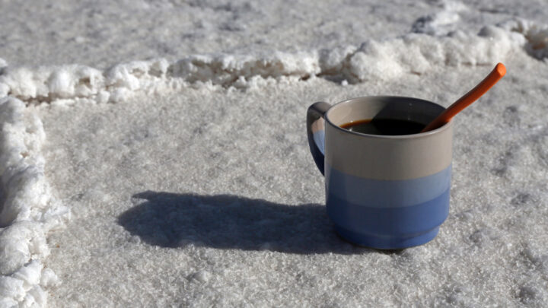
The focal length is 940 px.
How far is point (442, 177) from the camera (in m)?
0.631
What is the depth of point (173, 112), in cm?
89.0
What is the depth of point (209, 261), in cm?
65.4
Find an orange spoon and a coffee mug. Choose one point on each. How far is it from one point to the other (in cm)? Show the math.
Orange spoon: pixel (468, 98), depth: about 61.0 cm
Coffee mug: pixel (383, 170), depth: about 61.5 cm
Gap in the image plane: about 7.2 cm
Depth gap = 61.5 - 61.0 = 0.5 cm
Total distance = sqrt(gap in the image plane^2 + depth gap^2) = sqrt(7.2^2 + 0.5^2) = 7.2 cm
